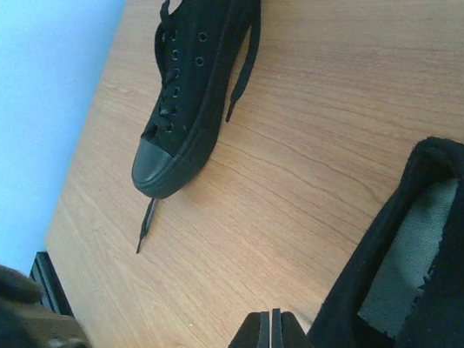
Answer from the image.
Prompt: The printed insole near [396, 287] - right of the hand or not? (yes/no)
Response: Yes.

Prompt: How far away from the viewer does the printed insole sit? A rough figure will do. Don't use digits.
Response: Seven inches.

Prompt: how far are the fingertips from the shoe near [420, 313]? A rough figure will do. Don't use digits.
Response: Three inches.

